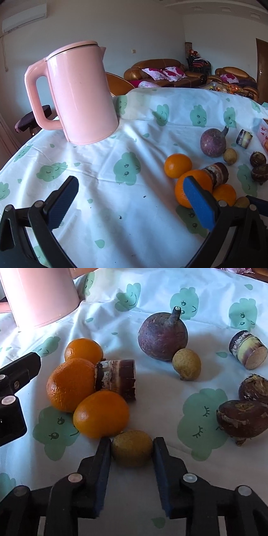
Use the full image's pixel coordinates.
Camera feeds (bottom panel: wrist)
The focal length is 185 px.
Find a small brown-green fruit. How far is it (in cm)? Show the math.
Location: (132, 448)
Edges: (132, 429), (132, 467)
Apparent size = 467 - 429 = 38 px
Actual size ≈ 2.4 cm
Depth = focal length · actual size / apparent size = 185 · 2.4 / 38 = 11.7 cm
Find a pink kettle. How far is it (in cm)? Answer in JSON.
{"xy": [35, 272], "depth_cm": 22.8}
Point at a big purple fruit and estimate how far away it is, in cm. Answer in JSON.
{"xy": [162, 335], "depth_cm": 15.8}
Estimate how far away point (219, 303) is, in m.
0.221
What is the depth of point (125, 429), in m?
0.139
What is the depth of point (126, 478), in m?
0.114
